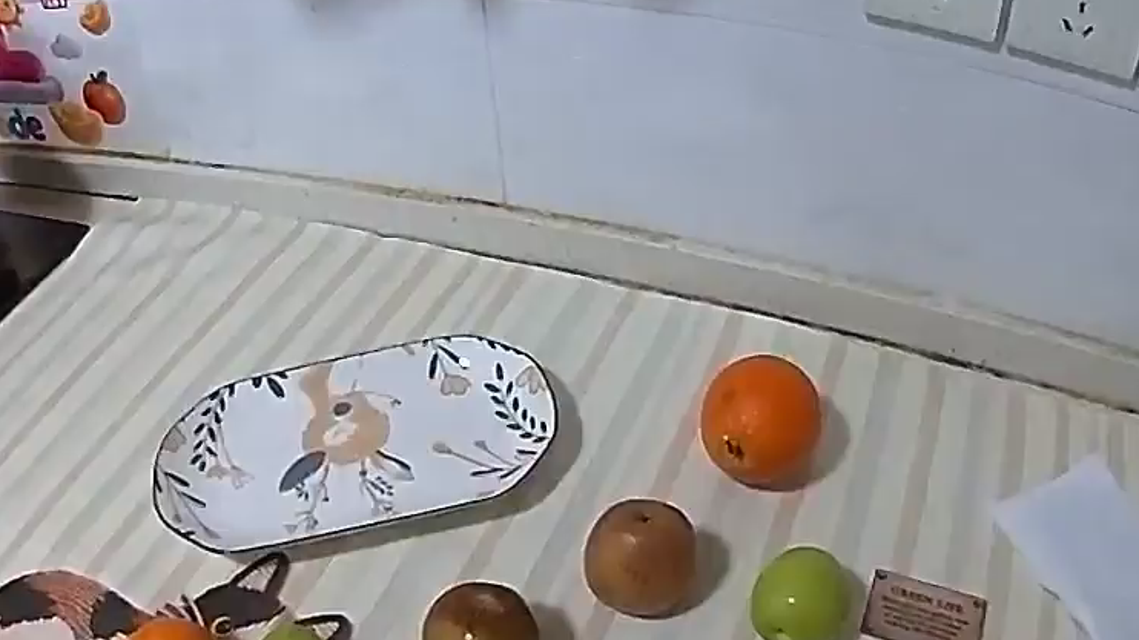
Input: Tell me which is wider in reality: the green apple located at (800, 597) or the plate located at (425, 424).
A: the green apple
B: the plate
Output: B: the plate
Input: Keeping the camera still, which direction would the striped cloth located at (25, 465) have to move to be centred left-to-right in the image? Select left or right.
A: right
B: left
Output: A: right
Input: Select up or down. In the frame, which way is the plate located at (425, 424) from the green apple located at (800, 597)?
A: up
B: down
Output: A: up
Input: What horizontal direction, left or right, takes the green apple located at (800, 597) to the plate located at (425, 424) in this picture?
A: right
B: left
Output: B: left
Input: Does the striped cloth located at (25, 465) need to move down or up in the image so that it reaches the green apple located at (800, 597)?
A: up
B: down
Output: B: down
